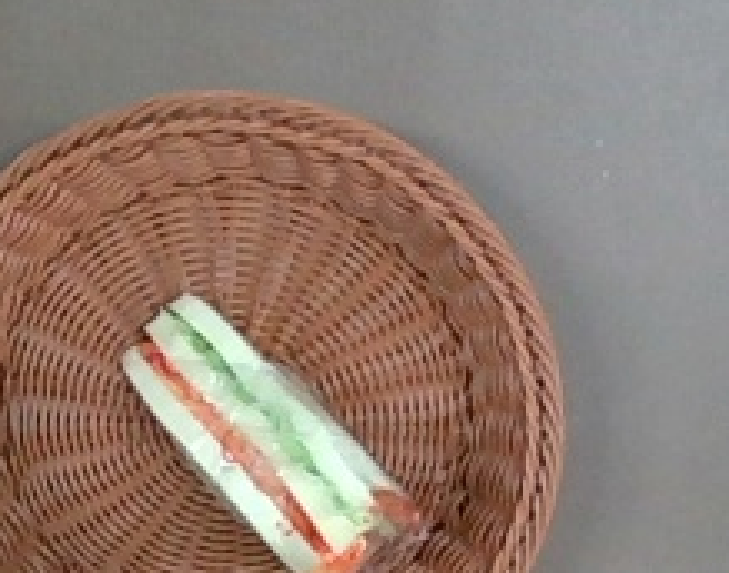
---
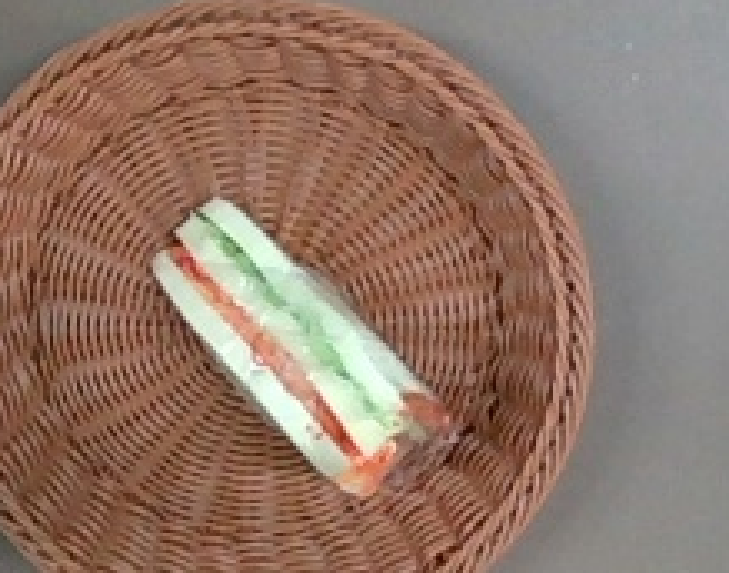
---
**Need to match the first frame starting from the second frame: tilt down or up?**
up

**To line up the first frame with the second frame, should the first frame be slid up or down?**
up

